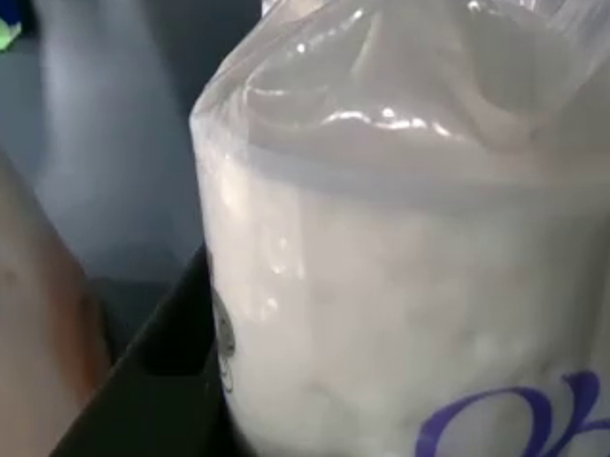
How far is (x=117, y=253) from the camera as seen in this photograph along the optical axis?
343 millimetres

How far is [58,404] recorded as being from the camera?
20.9 cm

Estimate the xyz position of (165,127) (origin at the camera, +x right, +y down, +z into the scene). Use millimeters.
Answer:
(-87, -64, 417)

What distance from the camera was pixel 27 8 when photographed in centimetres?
52.6

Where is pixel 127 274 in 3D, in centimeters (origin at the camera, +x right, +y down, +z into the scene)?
(-8.8, 2.3, 33.4)

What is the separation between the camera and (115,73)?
46.0 cm

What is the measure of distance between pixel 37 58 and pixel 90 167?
0.135 meters

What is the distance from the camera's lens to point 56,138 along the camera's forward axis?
0.412 metres

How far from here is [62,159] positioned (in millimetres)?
397

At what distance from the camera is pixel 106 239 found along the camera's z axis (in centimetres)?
35.0

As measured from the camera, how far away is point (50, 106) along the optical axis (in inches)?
17.10

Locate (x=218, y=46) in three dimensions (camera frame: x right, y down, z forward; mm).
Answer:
(-63, -135, 480)

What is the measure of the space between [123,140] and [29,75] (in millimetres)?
104

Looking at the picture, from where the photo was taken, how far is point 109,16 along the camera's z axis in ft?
1.695
